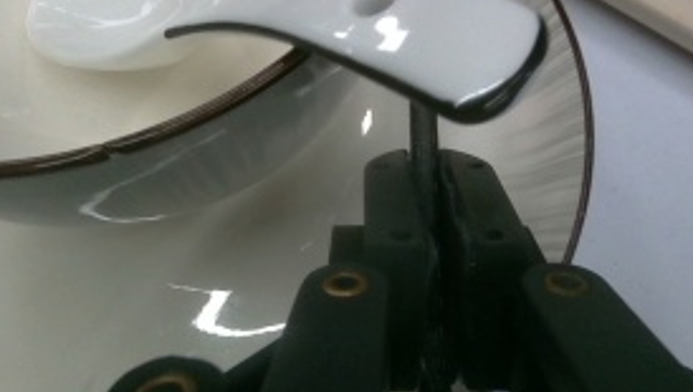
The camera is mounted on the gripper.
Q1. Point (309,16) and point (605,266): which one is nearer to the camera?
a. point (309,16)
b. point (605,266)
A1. a. point (309,16)

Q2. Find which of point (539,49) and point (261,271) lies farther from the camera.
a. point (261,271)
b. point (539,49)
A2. a. point (261,271)

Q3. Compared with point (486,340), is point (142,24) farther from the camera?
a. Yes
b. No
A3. a. Yes

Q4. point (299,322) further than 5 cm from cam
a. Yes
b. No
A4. a. Yes

